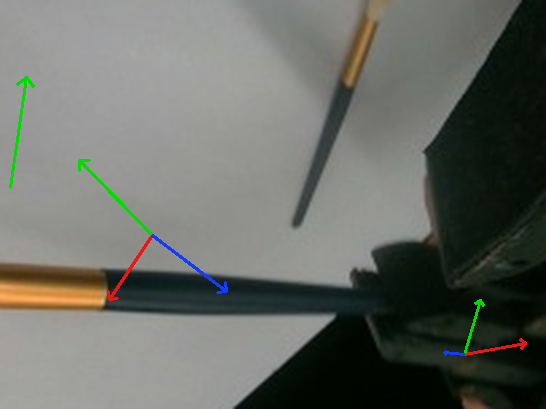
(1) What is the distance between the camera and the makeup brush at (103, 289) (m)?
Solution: 0.092
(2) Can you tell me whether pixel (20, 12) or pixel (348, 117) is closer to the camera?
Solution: pixel (20, 12)
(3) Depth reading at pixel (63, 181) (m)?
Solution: 0.246
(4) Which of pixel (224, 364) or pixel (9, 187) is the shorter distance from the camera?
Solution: pixel (9, 187)
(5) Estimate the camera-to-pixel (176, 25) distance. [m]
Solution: 0.230
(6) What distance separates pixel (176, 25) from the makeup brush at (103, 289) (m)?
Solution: 0.162
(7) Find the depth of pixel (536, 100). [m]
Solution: 0.069
